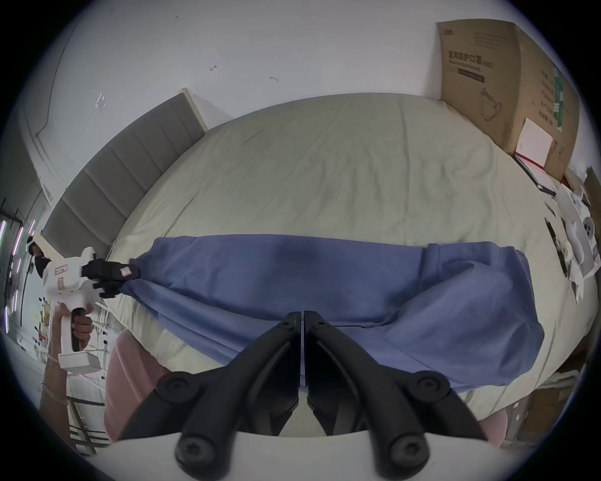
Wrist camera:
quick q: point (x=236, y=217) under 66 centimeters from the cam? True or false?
true
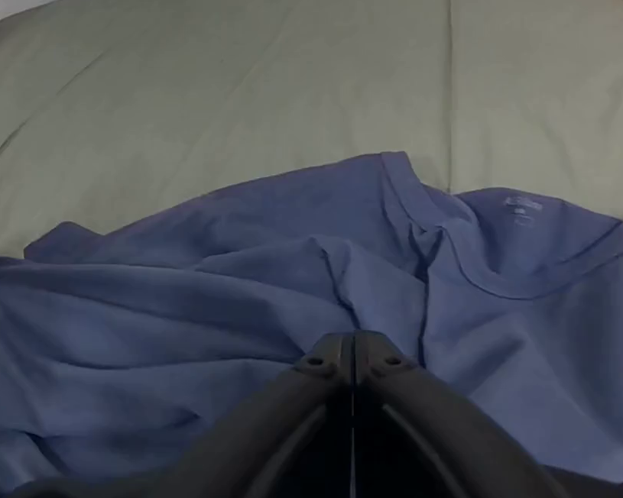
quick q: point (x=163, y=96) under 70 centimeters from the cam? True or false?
true
